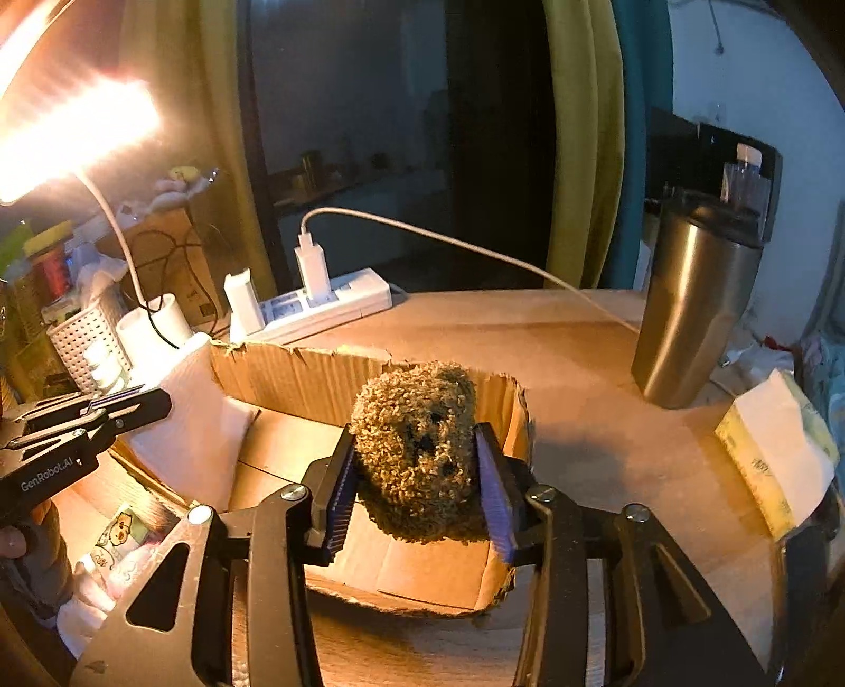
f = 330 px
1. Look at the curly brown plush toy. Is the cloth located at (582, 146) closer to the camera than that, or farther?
farther
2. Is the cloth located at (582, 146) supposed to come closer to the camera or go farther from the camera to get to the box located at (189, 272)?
closer
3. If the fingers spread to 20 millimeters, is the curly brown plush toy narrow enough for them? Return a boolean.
false
